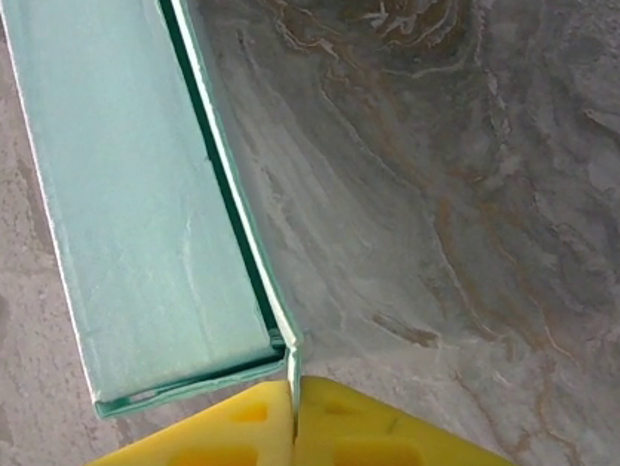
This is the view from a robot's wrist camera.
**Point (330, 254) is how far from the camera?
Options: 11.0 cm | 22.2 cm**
22.2 cm

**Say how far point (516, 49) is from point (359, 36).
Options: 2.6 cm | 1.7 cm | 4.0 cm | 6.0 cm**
6.0 cm

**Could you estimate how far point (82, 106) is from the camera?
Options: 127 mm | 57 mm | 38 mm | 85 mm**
127 mm

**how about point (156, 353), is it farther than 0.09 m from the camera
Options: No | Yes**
Yes

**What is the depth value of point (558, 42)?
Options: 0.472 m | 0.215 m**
0.215 m

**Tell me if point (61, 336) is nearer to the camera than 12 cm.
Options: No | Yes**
No

